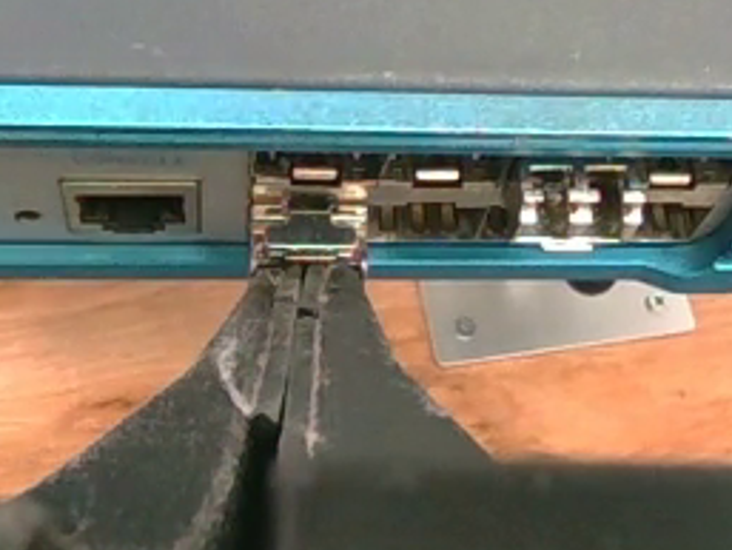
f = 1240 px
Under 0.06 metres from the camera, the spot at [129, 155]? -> No.
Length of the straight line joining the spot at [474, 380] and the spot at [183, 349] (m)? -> About 0.102 metres.
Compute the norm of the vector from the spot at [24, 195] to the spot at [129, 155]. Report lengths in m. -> About 0.016 metres.
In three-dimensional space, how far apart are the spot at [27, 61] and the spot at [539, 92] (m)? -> About 0.053 metres.
